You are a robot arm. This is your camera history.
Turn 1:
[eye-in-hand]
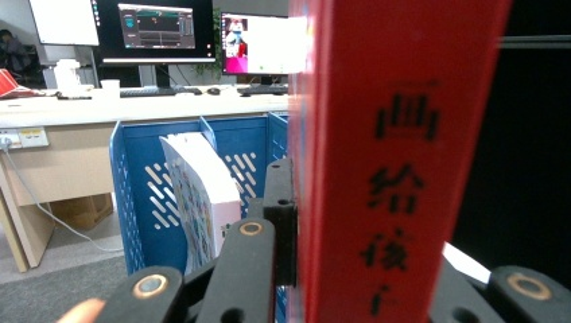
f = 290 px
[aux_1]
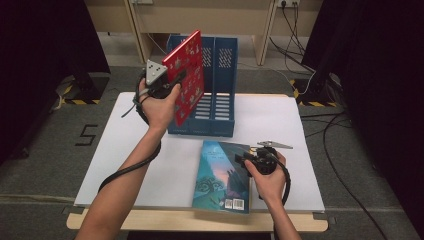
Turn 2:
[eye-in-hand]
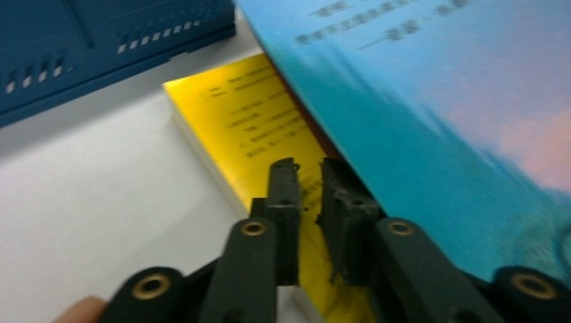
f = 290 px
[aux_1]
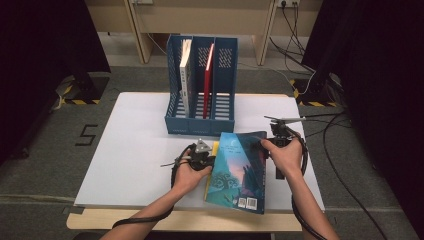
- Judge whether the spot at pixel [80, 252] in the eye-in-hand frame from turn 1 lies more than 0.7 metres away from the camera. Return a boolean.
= True
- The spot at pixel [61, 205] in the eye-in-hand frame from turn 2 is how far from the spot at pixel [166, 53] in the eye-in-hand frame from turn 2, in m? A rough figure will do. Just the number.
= 0.1
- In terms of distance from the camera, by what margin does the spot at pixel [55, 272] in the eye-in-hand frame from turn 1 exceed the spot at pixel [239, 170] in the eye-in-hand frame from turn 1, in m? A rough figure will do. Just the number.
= 1.0
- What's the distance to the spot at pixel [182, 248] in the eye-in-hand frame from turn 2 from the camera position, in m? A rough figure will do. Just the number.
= 0.1
